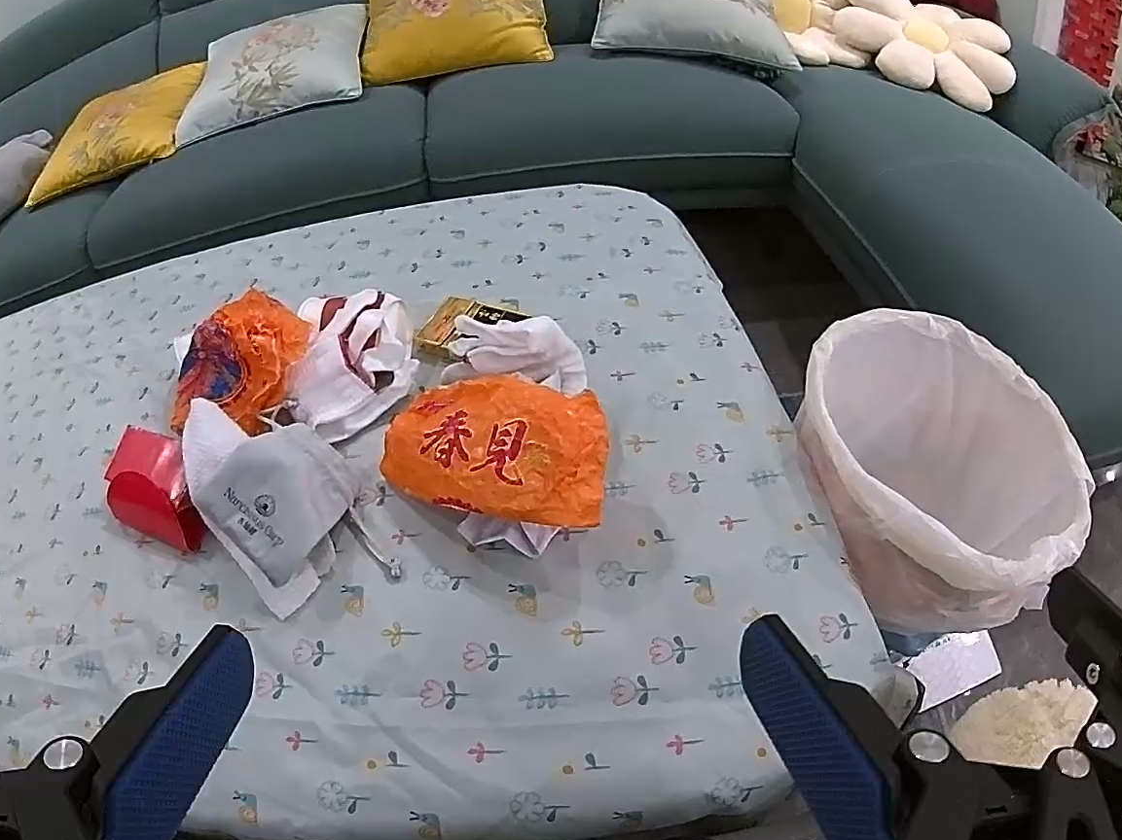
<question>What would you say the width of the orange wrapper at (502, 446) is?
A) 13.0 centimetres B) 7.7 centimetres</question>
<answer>B</answer>
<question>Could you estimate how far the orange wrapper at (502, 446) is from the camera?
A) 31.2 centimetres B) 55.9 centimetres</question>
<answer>A</answer>
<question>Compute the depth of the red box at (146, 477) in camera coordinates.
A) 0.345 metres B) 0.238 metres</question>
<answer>A</answer>
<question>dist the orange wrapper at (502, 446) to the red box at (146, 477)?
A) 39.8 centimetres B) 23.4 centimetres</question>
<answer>B</answer>
